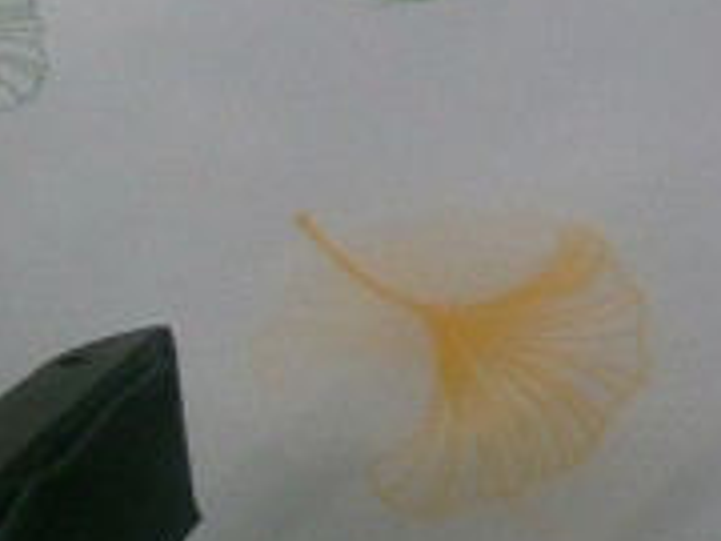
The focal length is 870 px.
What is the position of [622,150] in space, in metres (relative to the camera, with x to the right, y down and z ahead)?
(0.048, -0.022, 0.154)

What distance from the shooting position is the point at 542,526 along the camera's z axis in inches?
4.88

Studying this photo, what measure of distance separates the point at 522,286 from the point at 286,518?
52mm

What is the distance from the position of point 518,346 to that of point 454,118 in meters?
0.045

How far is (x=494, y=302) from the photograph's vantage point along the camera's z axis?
5.52 inches

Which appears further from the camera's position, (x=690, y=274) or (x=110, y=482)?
(x=690, y=274)

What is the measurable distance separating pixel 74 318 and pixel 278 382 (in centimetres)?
3.3

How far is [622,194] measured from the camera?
14.9 cm

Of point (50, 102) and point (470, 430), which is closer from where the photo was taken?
point (470, 430)

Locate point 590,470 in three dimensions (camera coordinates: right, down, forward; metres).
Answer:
(0.035, 0.030, 0.127)

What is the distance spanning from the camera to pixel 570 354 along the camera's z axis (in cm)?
13.6

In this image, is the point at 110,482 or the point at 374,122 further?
the point at 374,122

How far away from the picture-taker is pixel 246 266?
14.4cm

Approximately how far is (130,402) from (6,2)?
11.4 cm

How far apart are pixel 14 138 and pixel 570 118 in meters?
0.096

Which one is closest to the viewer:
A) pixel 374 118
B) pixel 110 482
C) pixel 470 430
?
pixel 110 482

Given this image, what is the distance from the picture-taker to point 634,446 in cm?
12.9

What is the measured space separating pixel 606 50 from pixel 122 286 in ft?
0.322

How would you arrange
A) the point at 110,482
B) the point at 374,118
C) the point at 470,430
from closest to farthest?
1. the point at 110,482
2. the point at 470,430
3. the point at 374,118

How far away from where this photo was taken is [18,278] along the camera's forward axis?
14.4 centimetres

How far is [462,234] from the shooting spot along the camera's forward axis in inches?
5.76

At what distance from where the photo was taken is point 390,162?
153 millimetres

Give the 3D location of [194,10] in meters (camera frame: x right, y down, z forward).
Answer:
(-0.030, -0.048, 0.168)
